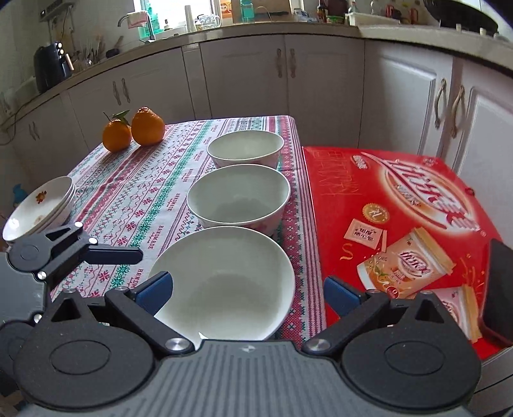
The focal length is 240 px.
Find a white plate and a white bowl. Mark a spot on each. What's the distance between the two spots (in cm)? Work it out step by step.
White plate: pixel (48, 201), depth ≈ 36.1 cm
White bowl: pixel (248, 196), depth ≈ 28.8 cm
Difference in the image plane ≈ 40.8 cm
Depth difference = 36.1 - 28.8 = 7.3 cm
Straight-line distance = √(difference in the image plane² + depth difference²) = √(40.8² + 7.3²) = 41.4 cm
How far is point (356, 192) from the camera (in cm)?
32.3
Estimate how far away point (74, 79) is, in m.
0.867
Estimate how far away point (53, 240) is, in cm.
15.6
